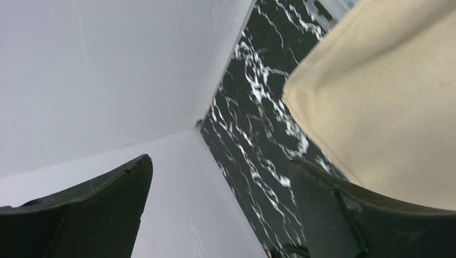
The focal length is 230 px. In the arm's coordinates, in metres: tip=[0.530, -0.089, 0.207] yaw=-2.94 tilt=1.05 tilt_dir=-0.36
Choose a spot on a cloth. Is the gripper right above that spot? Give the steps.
Cloth: at (369, 96)
Going straight down, the gripper lands at: (366, 109)
Offset right in the image ≈ 0.000 m
Offset up in the image ≈ 0.014 m
Image right, in the arm's axes = (cos(yaw), sin(yaw)) = (cos(-2.94), sin(-2.94)) = (-0.980, -0.200)
Image up, in the arm's axes = (-sin(yaw), cos(yaw)) = (0.200, -0.980)
Move = offset right × image right + offset up × image up = 0.000 × (-0.980, -0.200) + 0.014 × (0.200, -0.980) = (0.003, -0.014) m
New position = tip + move = (0.530, -0.089) + (0.003, -0.014) = (0.533, -0.103) m
Distance to move = √(0.003² + (-0.014)²) = 0.014 m
Lined up (within 0.02 m)? 0.014 < 0.02, so yes
